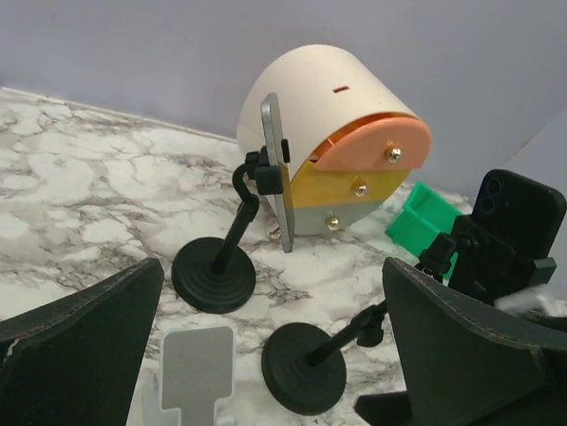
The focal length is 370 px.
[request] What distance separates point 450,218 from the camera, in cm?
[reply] about 74.8 cm
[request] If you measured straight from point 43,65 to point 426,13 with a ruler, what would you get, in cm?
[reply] about 61.6 cm
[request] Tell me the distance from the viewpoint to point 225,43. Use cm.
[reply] about 59.7 cm
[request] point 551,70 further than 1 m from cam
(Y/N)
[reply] N
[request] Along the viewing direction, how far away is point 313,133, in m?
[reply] about 0.450 m
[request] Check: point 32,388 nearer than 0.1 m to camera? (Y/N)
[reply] Y
